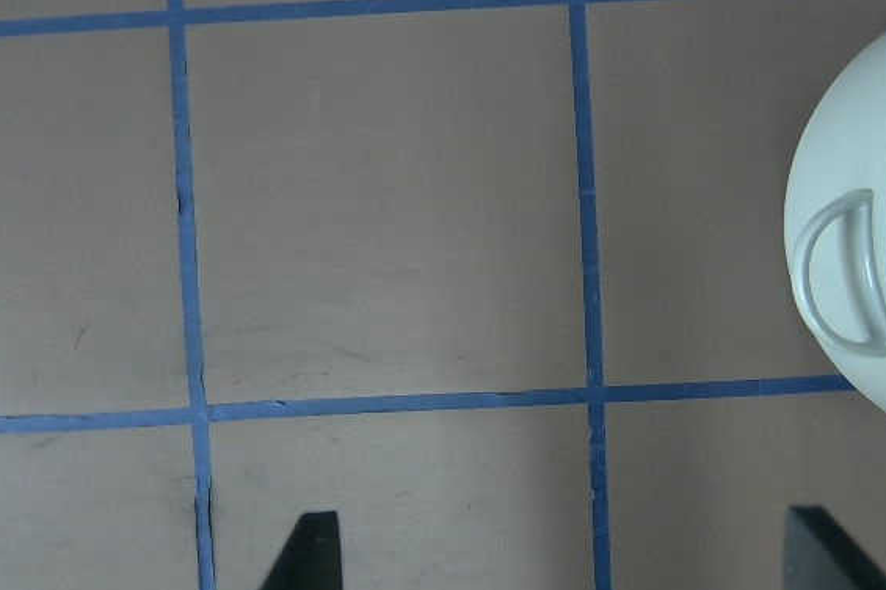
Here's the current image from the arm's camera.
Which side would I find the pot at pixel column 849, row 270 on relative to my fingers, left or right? right
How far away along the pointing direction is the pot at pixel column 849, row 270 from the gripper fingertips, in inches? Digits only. 6.5
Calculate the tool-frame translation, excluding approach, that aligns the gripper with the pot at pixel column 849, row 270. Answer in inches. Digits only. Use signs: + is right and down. 5.6, -1.5
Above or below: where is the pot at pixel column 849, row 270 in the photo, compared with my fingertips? above
